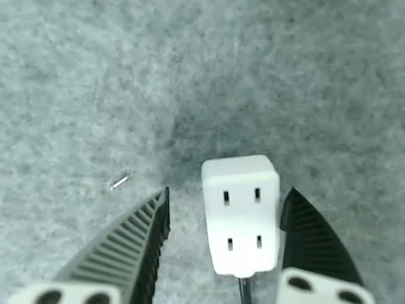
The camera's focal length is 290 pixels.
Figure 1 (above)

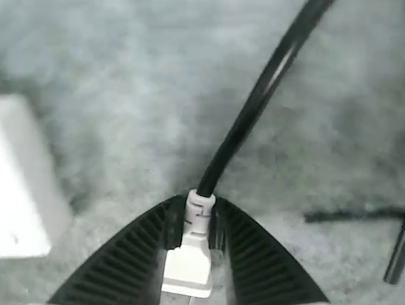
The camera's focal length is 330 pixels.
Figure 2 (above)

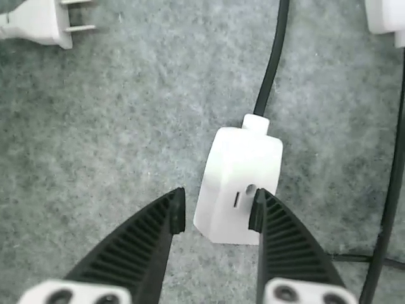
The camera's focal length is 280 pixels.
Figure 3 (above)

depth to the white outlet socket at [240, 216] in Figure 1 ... 106 mm
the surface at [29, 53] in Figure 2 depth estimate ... 100 mm
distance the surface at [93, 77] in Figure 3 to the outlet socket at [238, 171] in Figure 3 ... 85 mm
